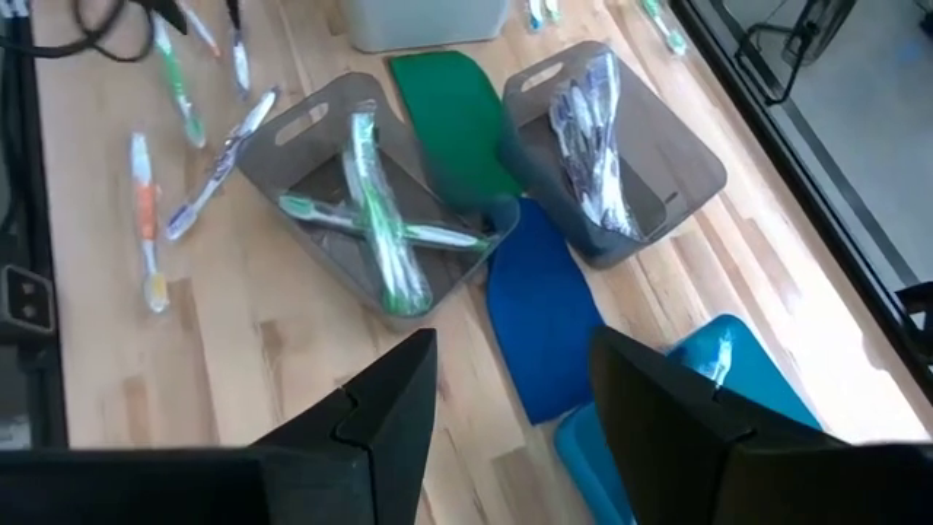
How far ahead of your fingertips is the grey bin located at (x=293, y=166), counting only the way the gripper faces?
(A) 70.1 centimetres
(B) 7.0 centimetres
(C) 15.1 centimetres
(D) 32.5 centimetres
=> D
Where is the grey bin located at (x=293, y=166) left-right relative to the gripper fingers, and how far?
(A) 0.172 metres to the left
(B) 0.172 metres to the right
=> A
